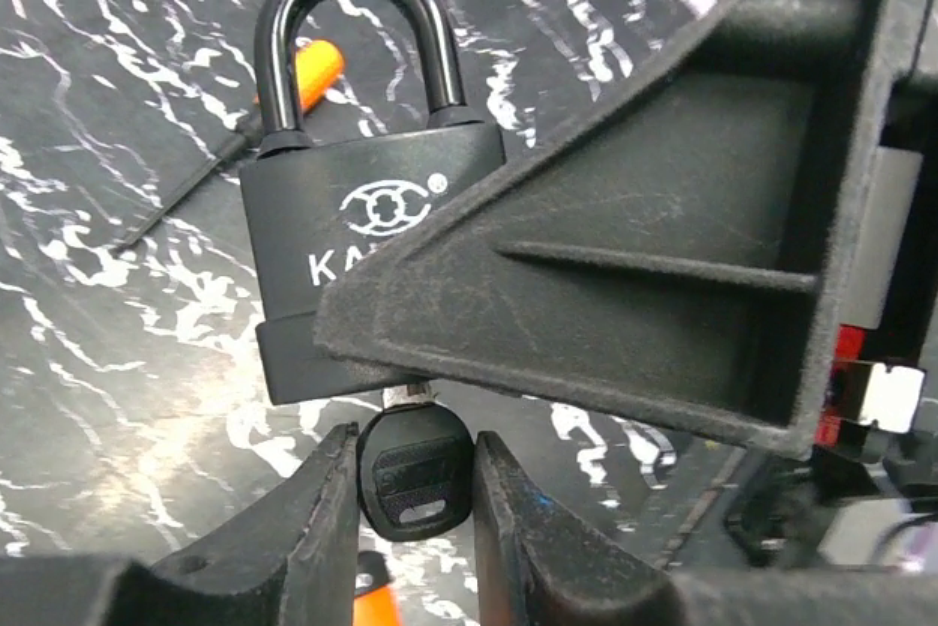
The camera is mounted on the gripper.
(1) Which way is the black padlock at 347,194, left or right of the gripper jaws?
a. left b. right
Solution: a. left
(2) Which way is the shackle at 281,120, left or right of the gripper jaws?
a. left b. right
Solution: a. left
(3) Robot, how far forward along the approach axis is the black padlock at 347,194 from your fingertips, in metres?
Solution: 0.021m.
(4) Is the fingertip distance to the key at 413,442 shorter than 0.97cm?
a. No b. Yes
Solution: a. No
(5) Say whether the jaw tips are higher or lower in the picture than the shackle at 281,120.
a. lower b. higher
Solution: a. lower
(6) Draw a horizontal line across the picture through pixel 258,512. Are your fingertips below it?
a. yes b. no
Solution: b. no
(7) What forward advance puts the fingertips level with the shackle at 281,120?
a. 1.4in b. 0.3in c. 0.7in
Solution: a. 1.4in
